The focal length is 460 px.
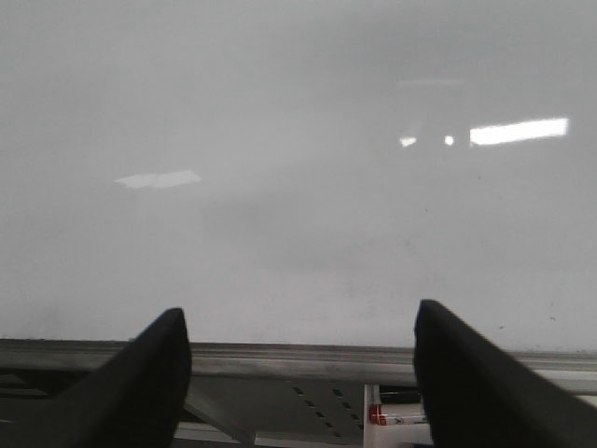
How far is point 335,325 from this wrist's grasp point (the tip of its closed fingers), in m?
0.12

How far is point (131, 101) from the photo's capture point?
0.24 m

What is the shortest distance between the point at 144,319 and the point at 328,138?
0.509ft

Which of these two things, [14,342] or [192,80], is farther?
[14,342]

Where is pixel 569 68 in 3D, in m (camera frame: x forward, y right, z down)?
(0.186, 0.108, -0.059)

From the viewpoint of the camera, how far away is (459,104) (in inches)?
7.84

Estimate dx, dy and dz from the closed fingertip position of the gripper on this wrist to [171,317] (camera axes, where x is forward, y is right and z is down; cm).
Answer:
(-1.3, -3.0, -0.8)

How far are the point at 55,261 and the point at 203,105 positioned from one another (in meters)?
0.14

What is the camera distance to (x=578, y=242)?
19.5 centimetres

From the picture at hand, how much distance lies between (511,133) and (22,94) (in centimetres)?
26.0

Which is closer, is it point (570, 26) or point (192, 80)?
point (570, 26)

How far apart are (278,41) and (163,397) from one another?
0.559 ft

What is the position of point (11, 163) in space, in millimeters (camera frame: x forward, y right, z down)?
(278, -175, -30)

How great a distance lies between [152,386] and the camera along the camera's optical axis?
8.9 centimetres

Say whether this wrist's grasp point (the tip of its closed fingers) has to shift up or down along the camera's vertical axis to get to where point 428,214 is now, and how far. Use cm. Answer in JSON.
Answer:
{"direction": "up", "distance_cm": 3.2}

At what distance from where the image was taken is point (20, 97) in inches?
10.40

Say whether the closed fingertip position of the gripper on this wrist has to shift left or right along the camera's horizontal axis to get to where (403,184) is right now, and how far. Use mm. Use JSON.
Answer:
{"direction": "right", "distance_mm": 46}

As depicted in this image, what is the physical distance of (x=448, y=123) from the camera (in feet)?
0.66

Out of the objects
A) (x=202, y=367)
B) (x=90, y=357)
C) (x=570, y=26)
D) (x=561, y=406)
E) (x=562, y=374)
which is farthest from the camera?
(x=90, y=357)

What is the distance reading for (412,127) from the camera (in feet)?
0.67

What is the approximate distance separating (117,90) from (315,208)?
0.12 meters

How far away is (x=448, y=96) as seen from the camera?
0.655ft

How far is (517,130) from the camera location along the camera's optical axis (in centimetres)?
19.5

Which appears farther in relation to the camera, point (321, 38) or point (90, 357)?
point (90, 357)

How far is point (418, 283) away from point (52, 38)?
233 millimetres

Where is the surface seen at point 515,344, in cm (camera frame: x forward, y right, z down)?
(21.3, 9.9, 6.0)

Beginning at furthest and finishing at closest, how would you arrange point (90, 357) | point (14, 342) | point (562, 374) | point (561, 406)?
point (14, 342)
point (90, 357)
point (562, 374)
point (561, 406)
